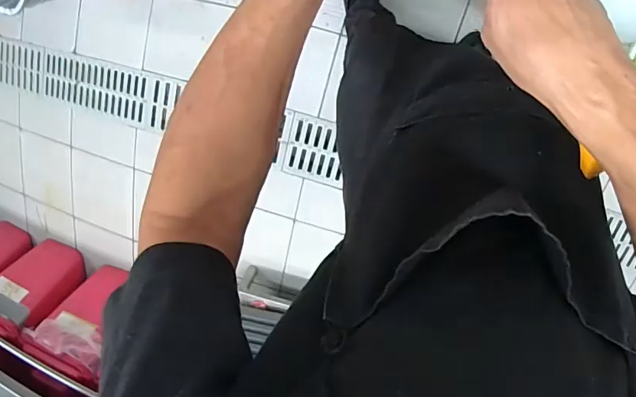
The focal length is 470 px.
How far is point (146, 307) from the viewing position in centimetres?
25.7

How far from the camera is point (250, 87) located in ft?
1.015

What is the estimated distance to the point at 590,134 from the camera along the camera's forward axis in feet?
0.765

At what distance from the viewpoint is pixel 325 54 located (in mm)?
1287

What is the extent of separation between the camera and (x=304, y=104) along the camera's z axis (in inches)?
54.00

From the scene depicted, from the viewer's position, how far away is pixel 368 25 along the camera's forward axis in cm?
92.3

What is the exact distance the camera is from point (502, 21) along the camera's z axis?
0.846ft

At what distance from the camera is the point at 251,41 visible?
0.999ft

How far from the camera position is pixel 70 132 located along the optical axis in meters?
1.596
